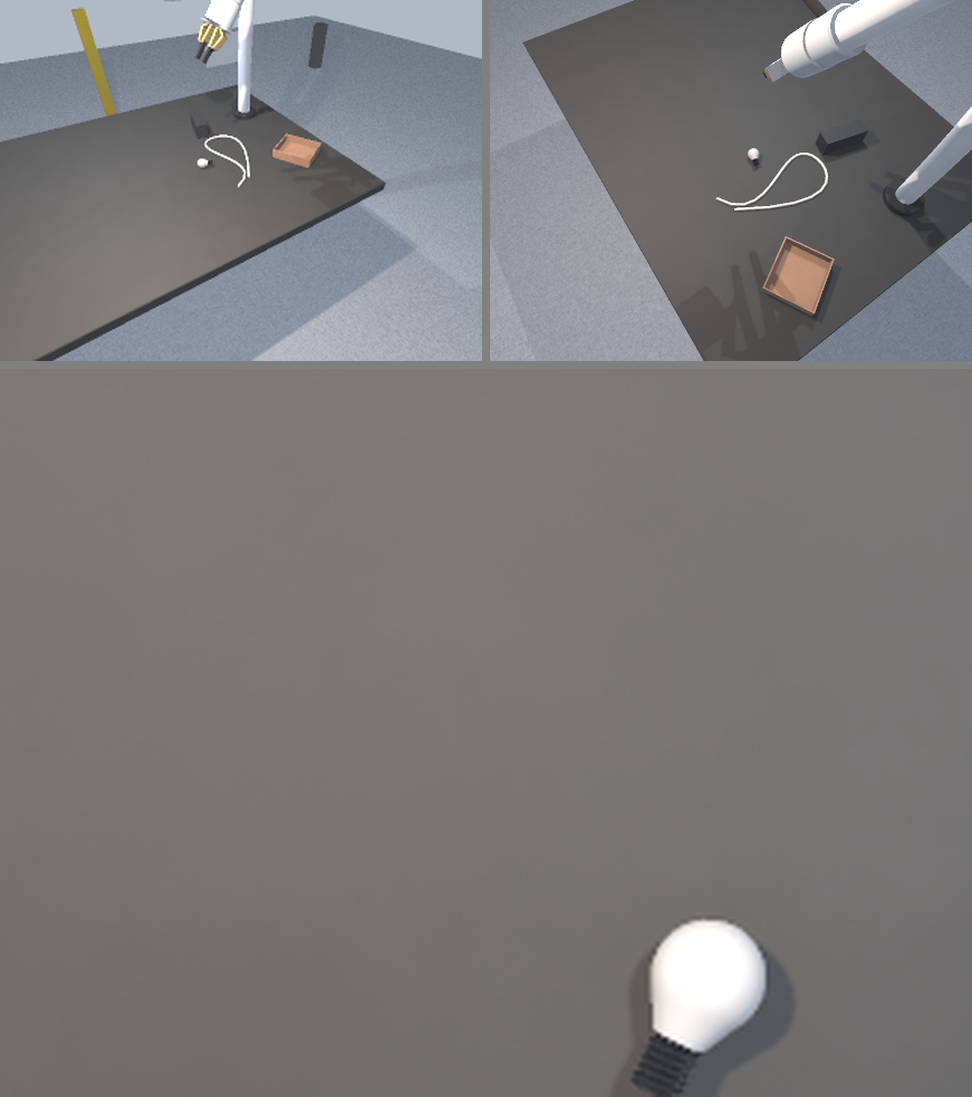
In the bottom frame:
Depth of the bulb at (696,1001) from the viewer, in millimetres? 412
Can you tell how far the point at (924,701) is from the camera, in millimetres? 437
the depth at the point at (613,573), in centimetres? 44.8
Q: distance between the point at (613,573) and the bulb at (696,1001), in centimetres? 11.2
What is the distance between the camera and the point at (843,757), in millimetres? 438
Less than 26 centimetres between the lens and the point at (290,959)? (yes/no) No.
